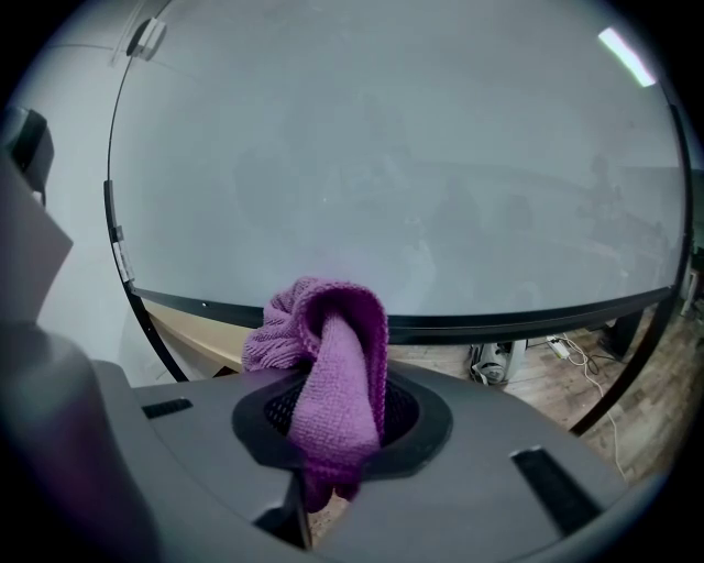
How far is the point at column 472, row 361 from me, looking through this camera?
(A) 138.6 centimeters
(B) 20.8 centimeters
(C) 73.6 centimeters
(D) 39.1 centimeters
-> C
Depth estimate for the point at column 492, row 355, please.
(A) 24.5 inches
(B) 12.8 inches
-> A
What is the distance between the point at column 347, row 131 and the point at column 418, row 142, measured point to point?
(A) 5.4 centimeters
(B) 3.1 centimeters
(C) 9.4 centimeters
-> C
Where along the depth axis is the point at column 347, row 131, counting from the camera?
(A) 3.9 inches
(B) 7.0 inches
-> B
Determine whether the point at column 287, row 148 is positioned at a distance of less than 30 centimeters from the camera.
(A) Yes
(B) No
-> A
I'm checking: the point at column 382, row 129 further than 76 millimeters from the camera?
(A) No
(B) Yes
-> B
